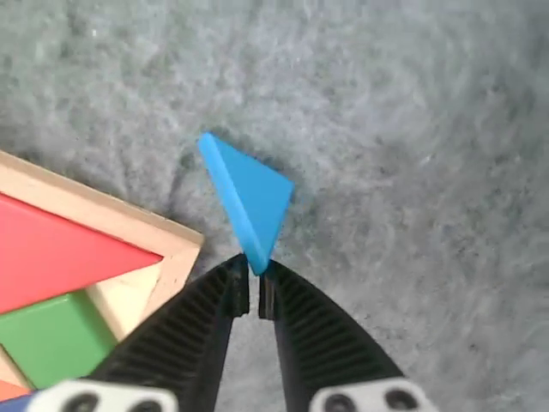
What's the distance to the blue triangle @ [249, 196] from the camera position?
Roughly 12 centimeters
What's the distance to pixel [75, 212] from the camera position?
Roughly 13 centimeters
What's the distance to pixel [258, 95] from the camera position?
Roughly 13 centimeters
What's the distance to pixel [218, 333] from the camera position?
Roughly 10 centimeters
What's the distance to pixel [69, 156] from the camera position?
Roughly 13 centimeters
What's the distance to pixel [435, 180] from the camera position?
Roughly 14 centimeters
